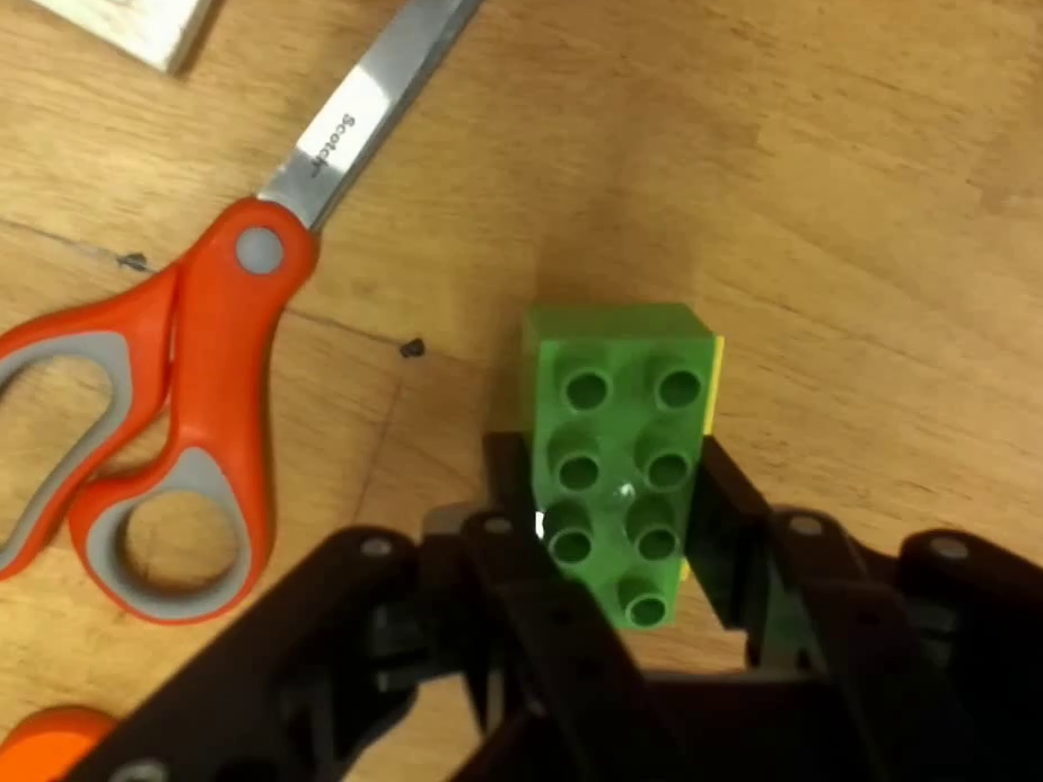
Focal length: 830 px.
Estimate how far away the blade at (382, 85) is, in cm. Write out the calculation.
Physical size ≈ 1.4 cm
Opposite edges: (356, 66), (408, 104)
Size in the image = sqrt((408 - 356)^2 + (104 - 66)^2) = 64 px
Distance from the camera = focal length * physical size / size in the image = 830 * 1.4 / 64 = 18.2 cm
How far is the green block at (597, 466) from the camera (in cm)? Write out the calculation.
Physical size ≈ 3.0 cm
Opposite edges: (532, 466), (695, 466)
Size in the image = 695 - 532 = 163 px
Distance from the camera = focal length * physical size / size in the image = 830 * 3.0 / 163 = 15.3 cm
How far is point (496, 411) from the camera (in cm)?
21.5
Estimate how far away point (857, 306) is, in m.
0.219
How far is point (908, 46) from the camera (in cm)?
20.2
